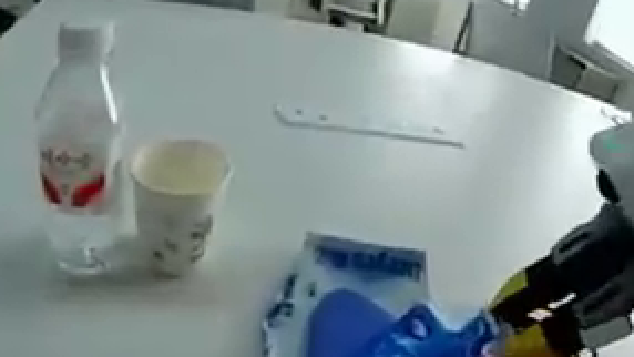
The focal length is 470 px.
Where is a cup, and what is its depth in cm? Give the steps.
Position in the image: (178, 176)
Endpoints: (179, 140), (179, 276)
Span in the image = 276 - 140 = 136 px
True span ≈ 9.6 cm
Distance from the camera = focal length · true span / span in the image = 470 · 9.6 / 136 = 33.2 cm
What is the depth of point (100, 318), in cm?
28.2
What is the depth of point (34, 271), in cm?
29.5
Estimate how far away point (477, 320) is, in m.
0.30
